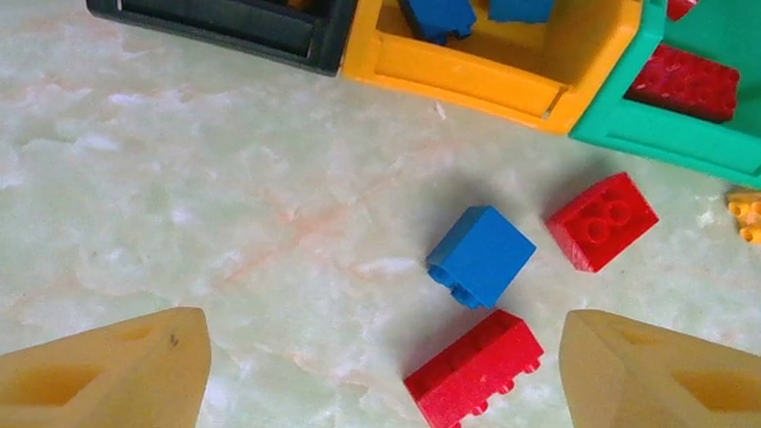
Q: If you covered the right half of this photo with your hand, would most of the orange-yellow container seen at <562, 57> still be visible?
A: no
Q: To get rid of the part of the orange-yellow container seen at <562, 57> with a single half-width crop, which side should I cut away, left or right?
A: right
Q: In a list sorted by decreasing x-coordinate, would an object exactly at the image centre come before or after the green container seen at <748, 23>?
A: after
